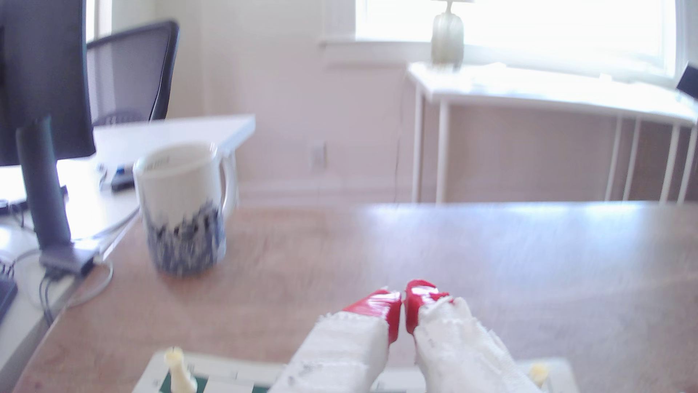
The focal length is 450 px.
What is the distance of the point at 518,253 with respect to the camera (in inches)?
17.47

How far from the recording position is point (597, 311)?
13.70 inches

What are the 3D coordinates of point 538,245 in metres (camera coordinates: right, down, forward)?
(0.186, 0.043, 0.457)

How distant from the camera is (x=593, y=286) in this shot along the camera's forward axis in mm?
382

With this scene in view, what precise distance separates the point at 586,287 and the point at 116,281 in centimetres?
47.0

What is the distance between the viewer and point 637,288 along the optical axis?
0.373 metres

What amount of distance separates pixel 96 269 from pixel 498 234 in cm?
45.1

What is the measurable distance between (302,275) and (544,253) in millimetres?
251

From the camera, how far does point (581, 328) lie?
33.1 centimetres

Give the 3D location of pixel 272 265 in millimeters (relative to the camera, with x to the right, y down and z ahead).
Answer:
(-91, 58, 426)

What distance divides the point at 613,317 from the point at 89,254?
0.544m

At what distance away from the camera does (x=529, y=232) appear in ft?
1.591

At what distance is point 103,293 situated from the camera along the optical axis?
1.198 ft

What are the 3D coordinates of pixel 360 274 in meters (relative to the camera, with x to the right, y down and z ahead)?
(-0.006, 0.064, 0.415)

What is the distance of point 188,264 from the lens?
409mm

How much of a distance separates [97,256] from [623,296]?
0.565 metres

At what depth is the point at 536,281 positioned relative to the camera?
0.399m
